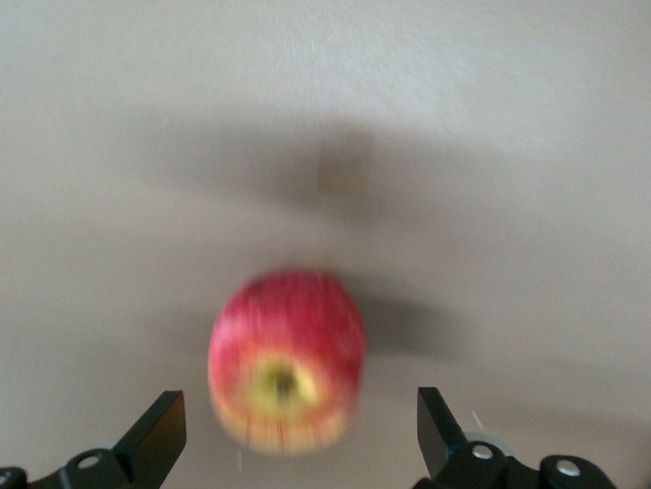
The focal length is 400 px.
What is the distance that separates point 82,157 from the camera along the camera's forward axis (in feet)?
0.65

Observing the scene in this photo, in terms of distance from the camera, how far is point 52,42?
0.590 ft

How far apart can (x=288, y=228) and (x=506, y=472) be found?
139 millimetres

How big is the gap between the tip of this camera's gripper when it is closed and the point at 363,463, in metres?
0.12

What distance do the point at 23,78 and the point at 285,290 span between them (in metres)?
0.16

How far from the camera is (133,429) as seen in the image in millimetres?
121

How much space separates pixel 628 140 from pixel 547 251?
0.195ft

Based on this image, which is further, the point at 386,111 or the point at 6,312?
the point at 6,312

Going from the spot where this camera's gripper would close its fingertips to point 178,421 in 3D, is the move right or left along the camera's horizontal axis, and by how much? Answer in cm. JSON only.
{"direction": "left", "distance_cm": 4.5}

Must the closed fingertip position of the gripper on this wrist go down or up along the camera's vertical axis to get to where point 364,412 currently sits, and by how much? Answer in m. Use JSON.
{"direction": "down", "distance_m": 0.035}

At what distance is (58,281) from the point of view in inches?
8.66

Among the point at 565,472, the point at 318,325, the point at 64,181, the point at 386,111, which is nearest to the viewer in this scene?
the point at 565,472

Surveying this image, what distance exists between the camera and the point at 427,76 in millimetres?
173

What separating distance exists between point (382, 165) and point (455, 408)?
148 mm

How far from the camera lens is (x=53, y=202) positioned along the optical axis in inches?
8.07

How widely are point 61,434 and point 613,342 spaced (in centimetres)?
34.1

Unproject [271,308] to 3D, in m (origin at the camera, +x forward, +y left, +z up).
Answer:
(0.158, 0.023, -0.024)

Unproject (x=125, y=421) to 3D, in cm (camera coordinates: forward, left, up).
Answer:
(25.1, 13.1, -11.1)

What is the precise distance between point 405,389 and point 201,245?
5.54 inches

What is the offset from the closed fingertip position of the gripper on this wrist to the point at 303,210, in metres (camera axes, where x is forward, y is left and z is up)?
(0.033, 0.002, 0.081)

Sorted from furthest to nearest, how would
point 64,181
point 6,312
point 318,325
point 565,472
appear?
point 6,312 > point 64,181 > point 318,325 > point 565,472

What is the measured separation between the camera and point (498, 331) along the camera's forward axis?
0.21m

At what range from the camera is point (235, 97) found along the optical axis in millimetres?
182

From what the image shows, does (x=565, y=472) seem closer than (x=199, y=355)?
Yes

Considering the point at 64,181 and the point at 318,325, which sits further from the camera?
the point at 64,181

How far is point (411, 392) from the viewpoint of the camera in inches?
9.00

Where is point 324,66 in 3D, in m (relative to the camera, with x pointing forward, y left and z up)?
(0.175, 0.002, 0.081)
